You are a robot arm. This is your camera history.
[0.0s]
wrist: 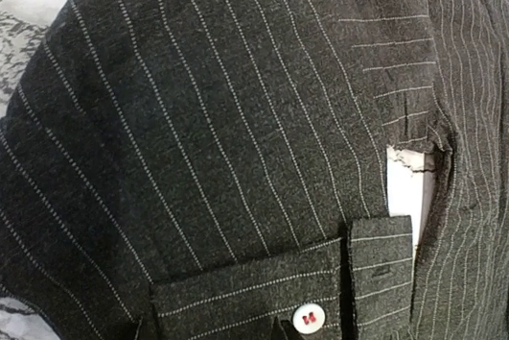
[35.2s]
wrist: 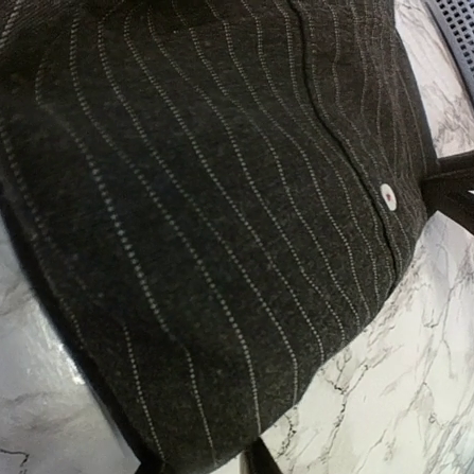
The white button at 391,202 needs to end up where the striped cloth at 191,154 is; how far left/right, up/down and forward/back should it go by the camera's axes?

86 mm to the left, 5 mm up and 41 mm back.

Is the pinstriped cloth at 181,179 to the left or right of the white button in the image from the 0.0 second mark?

Left.

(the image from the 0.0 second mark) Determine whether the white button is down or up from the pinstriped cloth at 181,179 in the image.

Down.

